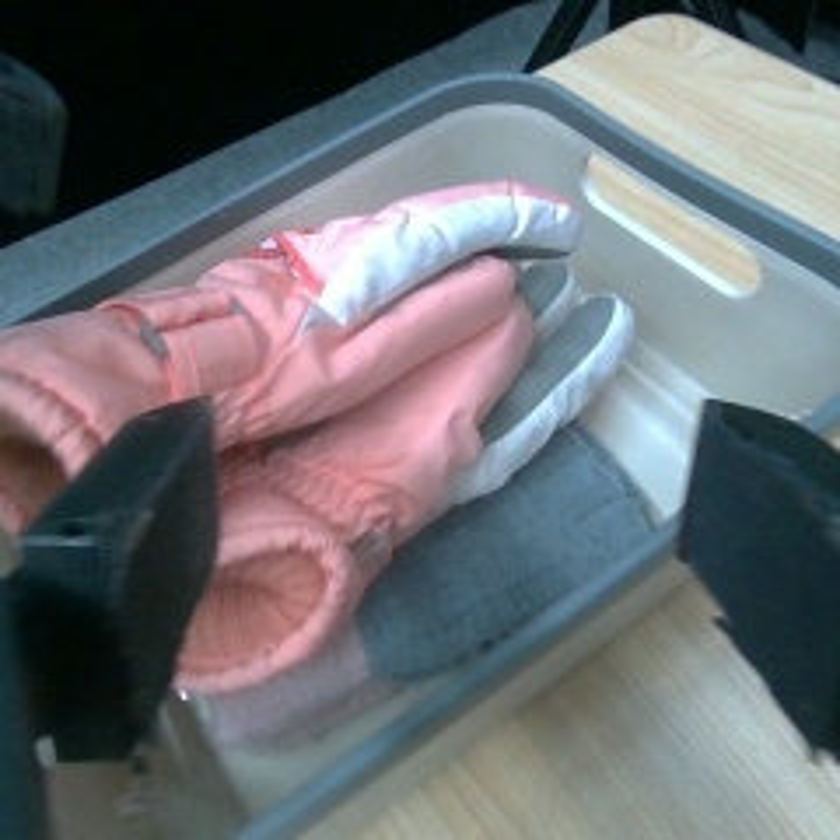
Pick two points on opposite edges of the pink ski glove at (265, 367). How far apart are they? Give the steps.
Real span ≈ 4.7 cm
Edges: (228, 263), (288, 428)
Span in the image = sqrt((288 - 228)^2 + (428 - 263)^2) = 176 px
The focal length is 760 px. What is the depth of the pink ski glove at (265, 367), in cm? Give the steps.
Distance from the camera = focal length * real span / span in the image = 760 * 4.7 / 176 = 20.3 cm
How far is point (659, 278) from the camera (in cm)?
28.7
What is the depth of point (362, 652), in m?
0.25
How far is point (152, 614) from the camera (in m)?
0.07
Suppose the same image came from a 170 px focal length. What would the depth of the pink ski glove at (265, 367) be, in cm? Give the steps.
Distance from the camera = focal length * real span / span in the image = 170 * 4.7 / 176 = 4.5 cm
